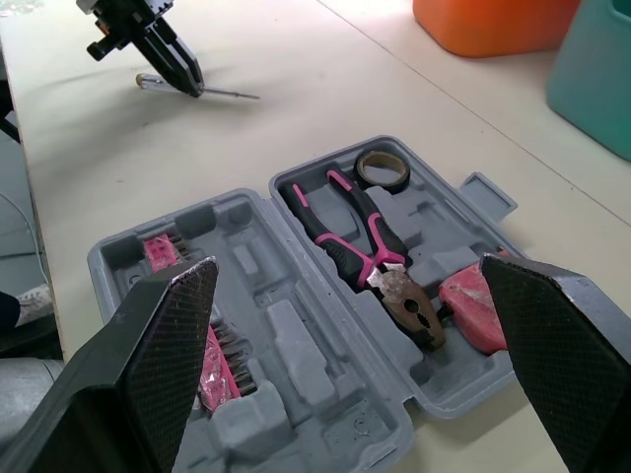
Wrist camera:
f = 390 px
How far apart, point to point, are pixel column 173, row 174 and pixel column 36, row 86? In m, please. A rough figure will do. 0.22
how about pixel column 173, row 174, is it farther than 0.66 metres from the camera
Answer yes or no. no
How far into the scene is pixel column 417, row 138, counting from the camera? In m, please. A rough figure will do. 0.35
Q: distance between pixel column 408, row 196 and pixel column 394, row 177? In m, please. A rough figure will do. 0.02
